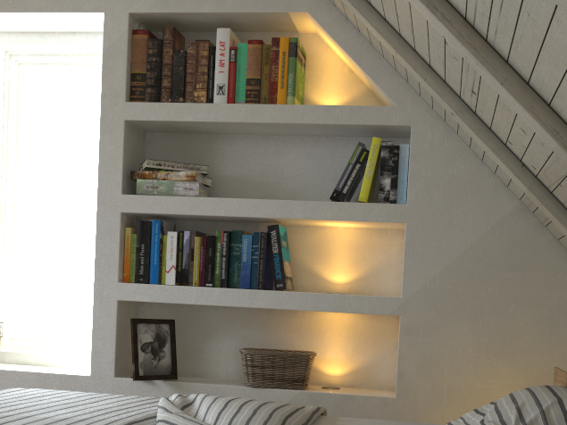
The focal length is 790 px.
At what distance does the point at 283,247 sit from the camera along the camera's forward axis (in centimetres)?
288

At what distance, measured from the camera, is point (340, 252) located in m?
2.96

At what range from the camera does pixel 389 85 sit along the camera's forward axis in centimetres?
279

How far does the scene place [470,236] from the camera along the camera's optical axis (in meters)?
2.67

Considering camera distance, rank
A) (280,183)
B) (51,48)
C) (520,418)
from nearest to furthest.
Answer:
1. (520,418)
2. (280,183)
3. (51,48)

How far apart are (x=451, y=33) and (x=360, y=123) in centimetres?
113

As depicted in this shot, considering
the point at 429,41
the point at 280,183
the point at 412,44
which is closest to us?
the point at 429,41

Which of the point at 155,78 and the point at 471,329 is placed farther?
the point at 155,78

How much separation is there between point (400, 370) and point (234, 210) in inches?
32.2

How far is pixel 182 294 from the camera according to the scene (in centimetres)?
286

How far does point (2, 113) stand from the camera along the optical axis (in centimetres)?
338

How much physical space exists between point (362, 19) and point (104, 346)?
1469mm

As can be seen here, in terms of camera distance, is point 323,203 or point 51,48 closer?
point 323,203

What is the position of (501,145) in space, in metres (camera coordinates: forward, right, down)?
(2.22, 0.61, -0.19)

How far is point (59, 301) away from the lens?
3341mm

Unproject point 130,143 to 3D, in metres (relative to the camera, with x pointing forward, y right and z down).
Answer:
(3.03, -0.56, -0.25)

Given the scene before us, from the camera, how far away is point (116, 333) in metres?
2.89

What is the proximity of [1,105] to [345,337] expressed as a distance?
1.70 m

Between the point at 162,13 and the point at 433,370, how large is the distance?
1.60 metres

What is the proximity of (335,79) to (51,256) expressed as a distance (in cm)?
139

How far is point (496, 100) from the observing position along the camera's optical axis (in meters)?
1.94

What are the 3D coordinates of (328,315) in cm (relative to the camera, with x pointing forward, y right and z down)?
(294, 17, 39)

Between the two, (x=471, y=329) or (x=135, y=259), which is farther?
(x=135, y=259)
